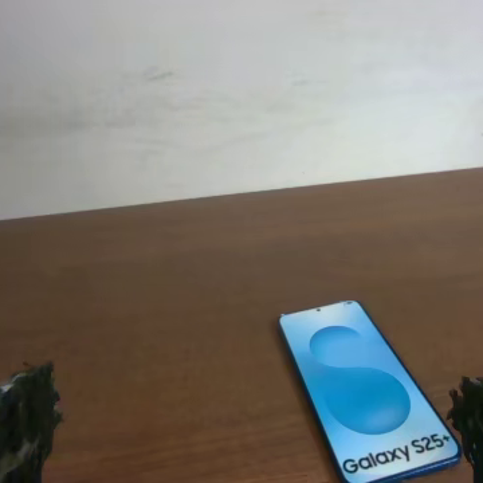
How much further along its pointing direction must the tool tip go to reach the level of the phone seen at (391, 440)? Use meters. No need to be exact.

Approximately 0.12 metres.

Please state the horizontal and vertical adjustment that aligns the gripper's axis with the phone. Use meters. No need to be exact.

0.08 metres right; 0.16 metres down.

